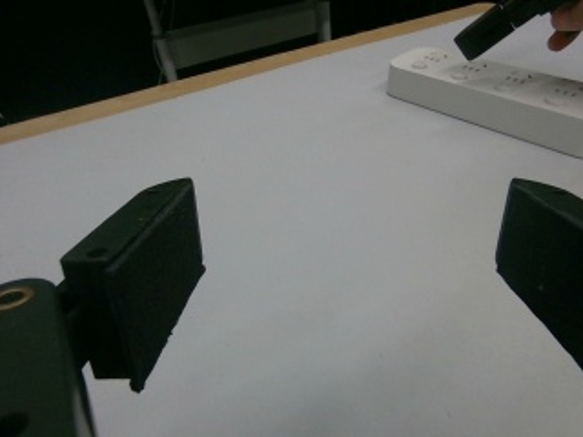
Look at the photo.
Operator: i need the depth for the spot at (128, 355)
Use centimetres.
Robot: Around 7.6 cm.
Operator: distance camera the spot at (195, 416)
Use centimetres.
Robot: Around 18.1 cm.
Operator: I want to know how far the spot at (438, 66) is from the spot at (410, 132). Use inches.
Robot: Around 3.2 in.
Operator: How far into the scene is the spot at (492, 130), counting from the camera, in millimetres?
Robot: Around 333 mm.
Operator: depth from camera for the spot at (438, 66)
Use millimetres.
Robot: Around 372 mm.
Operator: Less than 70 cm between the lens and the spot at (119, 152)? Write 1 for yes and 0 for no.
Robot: 1
